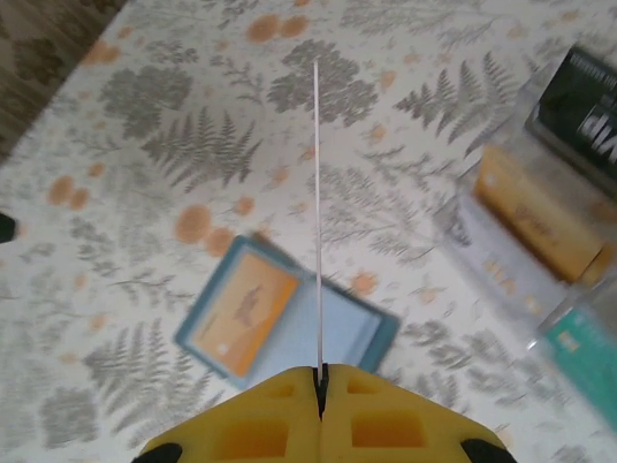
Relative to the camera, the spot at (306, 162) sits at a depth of 405 millimetres.
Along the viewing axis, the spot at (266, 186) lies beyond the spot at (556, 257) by 160 millimetres.
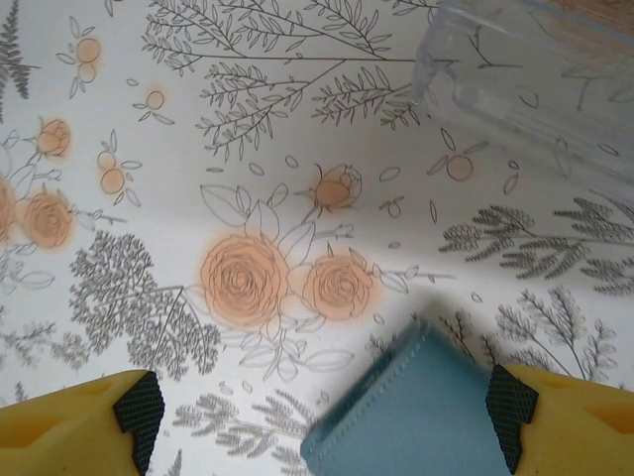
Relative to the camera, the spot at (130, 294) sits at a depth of 179 millimetres.
